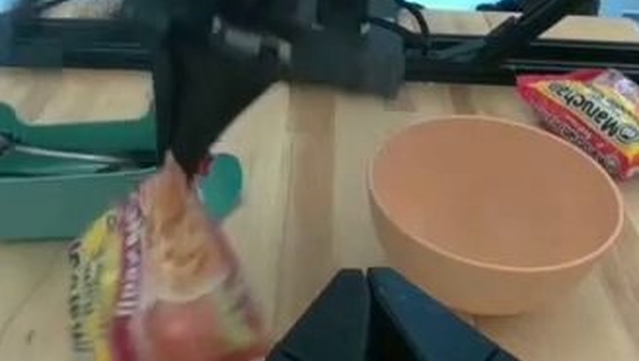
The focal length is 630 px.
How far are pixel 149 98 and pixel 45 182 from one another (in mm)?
207

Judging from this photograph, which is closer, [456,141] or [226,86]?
[226,86]

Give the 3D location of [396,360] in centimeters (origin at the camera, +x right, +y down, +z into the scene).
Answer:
(1.0, 2.3, 8.2)

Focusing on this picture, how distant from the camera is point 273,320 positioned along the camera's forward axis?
38.3 centimetres

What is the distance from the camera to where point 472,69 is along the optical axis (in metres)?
0.62

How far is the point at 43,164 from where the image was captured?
424mm

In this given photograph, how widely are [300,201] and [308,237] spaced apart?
39 millimetres

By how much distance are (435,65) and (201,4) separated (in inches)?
15.78

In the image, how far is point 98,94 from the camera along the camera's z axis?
1.944 ft

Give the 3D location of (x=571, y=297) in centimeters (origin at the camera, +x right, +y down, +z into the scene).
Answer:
(16.2, 7.5, 40.4)

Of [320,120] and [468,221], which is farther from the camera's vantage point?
[320,120]

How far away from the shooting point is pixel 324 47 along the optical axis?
0.26 m

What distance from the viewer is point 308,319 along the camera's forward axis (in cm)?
8.4

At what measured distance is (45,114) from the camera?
1.841 feet

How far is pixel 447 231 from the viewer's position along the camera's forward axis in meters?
0.43

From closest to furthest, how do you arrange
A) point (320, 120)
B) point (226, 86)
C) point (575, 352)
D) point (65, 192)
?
point (226, 86), point (575, 352), point (65, 192), point (320, 120)

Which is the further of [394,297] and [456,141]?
[456,141]

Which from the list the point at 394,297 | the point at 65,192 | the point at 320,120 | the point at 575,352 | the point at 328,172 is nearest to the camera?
the point at 394,297

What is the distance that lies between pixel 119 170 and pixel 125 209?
114 mm

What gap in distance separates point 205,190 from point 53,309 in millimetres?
136

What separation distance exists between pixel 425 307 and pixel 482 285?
257 millimetres

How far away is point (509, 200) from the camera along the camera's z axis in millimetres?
432

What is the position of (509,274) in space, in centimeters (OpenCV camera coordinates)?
(9.6, 4.7, 31.9)
